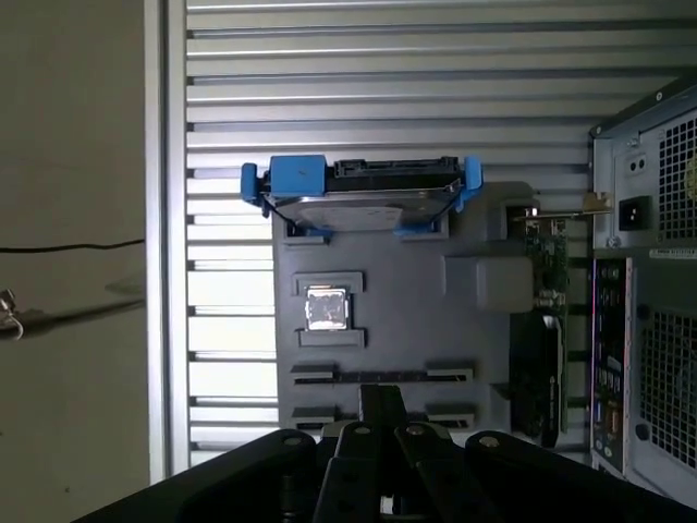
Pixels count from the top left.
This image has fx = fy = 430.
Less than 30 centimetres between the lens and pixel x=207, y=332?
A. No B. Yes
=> A.
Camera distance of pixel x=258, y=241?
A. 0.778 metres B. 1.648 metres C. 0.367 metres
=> C.
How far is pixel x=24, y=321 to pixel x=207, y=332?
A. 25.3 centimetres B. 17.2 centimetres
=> A.
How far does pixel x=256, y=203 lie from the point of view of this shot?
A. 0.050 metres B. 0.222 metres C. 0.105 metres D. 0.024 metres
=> B.
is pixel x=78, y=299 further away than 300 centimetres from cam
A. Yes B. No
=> B.
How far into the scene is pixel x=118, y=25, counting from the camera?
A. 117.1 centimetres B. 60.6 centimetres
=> A.
